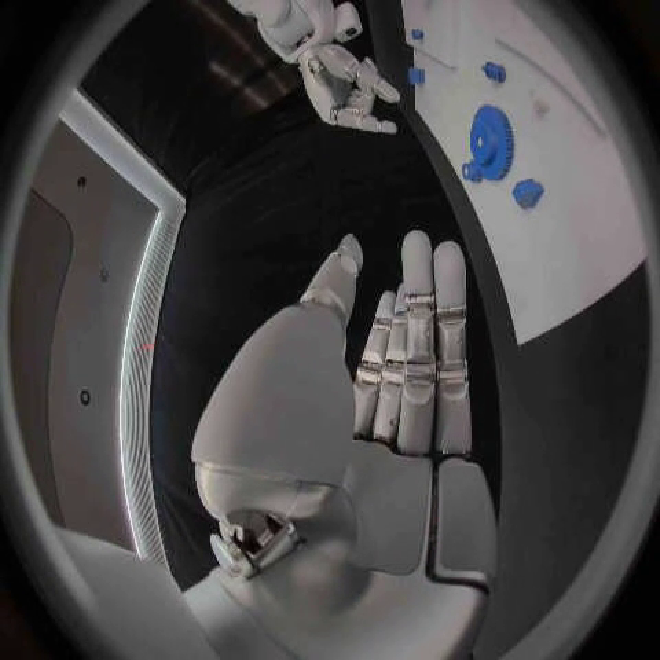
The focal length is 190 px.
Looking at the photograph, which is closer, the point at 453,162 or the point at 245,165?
the point at 453,162

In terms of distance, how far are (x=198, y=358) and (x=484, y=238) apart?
1020 mm

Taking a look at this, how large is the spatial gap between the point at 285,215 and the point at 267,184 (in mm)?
343

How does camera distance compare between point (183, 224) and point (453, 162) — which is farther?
point (183, 224)

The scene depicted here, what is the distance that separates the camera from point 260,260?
0.83 m

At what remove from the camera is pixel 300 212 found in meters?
0.84

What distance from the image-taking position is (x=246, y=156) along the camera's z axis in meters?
1.25

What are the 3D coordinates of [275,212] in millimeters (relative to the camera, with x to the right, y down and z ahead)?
(-311, -499, 907)

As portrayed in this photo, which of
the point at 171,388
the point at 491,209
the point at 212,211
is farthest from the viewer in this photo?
the point at 212,211

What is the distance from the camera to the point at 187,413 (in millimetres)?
677

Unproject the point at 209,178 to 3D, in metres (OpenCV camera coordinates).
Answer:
(-1.149, -1.120, 1.302)

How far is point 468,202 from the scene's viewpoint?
186mm

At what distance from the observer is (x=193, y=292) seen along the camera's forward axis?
90.4 cm

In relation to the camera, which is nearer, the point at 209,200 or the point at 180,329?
the point at 180,329

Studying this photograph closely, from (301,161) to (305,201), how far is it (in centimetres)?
35.1

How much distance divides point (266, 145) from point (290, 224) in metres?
0.96

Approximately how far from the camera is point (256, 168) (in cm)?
112.9

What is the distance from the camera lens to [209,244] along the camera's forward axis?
1.00 meters

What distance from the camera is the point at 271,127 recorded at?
1.13m

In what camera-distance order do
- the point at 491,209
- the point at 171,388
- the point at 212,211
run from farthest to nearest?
1. the point at 212,211
2. the point at 171,388
3. the point at 491,209

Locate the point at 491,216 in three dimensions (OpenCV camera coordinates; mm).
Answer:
(171, -99, 149)

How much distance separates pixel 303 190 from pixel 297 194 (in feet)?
0.11

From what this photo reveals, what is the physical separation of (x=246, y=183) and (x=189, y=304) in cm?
77.1
